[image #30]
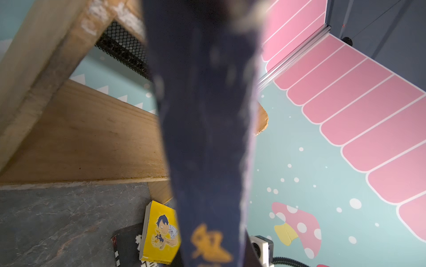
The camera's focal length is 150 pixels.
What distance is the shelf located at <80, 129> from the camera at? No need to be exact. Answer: Around 24 centimetres.
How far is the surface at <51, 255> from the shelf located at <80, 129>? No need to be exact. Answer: Around 25 centimetres.
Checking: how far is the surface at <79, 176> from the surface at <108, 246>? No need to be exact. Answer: Around 27 centimetres.
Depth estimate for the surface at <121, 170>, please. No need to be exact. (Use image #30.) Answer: Around 26 centimetres.
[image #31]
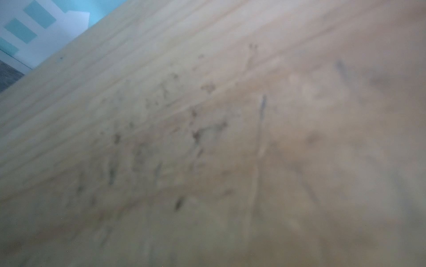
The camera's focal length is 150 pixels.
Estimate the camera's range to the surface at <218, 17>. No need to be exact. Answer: Around 5 centimetres.
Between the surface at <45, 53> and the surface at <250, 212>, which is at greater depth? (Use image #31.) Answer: The surface at <45, 53>.
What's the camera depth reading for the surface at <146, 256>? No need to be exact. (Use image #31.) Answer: Around 3 centimetres.
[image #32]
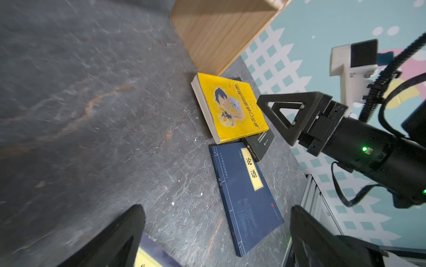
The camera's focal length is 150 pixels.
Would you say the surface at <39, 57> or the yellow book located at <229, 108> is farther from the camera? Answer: The yellow book located at <229, 108>.
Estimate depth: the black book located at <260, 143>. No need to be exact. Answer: Around 40 centimetres.
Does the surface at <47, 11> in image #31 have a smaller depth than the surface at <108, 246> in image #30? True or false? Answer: True.
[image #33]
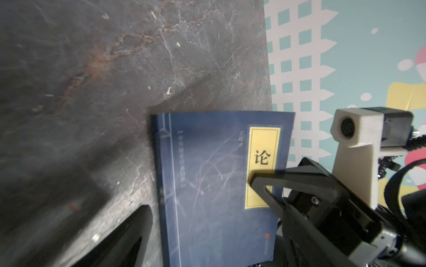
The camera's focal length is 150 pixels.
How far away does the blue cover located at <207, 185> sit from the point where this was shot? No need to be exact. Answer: Around 15 centimetres.
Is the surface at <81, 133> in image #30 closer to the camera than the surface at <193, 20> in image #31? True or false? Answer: False.
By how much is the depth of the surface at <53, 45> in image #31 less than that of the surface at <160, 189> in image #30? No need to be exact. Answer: 24 centimetres.
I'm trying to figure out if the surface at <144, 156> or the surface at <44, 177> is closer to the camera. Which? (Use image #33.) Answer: The surface at <44, 177>.
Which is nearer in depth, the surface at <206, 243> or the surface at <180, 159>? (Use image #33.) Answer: The surface at <180, 159>.
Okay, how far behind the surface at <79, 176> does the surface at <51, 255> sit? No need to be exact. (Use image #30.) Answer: Around 8 centimetres.
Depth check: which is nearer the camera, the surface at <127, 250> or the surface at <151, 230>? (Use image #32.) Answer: The surface at <127, 250>.
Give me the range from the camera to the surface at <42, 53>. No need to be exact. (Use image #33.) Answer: Around 8 centimetres.
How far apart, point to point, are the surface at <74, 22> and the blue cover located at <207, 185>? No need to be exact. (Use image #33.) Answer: Around 14 centimetres.
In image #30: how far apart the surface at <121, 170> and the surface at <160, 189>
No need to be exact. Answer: Around 31 centimetres.
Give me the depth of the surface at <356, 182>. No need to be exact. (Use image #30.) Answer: Around 52 centimetres.
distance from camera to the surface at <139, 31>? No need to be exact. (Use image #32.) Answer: Around 31 centimetres.
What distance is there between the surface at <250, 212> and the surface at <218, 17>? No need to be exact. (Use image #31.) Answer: Around 6 centimetres.
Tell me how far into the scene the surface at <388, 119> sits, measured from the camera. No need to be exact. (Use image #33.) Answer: Around 13 centimetres.
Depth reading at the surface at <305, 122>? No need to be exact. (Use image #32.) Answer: Around 18 centimetres.
